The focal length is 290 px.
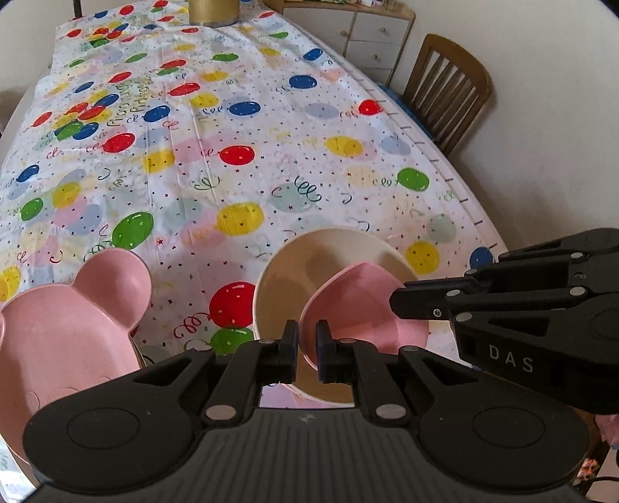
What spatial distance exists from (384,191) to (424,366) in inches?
11.67

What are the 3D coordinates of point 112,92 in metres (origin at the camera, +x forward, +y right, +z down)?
(0.382, -0.361, -0.308)

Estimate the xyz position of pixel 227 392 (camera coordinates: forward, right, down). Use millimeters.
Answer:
(66, -20, 34)

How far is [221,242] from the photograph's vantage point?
0.915ft

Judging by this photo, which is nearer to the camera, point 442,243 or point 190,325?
point 190,325

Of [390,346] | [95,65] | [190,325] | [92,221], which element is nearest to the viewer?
[390,346]

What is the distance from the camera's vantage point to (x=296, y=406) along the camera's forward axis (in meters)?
0.220

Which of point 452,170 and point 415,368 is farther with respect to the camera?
point 452,170

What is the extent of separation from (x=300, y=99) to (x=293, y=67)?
12.0 cm

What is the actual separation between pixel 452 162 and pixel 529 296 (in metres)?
1.198

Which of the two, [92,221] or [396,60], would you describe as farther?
[396,60]

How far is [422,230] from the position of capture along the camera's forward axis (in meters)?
0.325

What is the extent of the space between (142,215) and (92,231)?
0.067m

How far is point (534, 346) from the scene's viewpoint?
2.51 inches

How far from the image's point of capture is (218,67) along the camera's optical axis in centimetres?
43.8

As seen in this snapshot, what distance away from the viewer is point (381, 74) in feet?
3.624

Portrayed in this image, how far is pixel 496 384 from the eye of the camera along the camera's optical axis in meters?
0.061

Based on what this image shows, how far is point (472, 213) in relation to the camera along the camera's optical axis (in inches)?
14.11

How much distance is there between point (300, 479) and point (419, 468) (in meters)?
0.023

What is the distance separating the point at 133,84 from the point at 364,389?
584 millimetres

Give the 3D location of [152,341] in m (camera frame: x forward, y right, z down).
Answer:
(0.225, -0.137, 0.074)

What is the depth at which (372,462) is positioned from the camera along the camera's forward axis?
4.5 cm

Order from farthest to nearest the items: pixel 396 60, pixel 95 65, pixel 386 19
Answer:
1. pixel 396 60
2. pixel 386 19
3. pixel 95 65
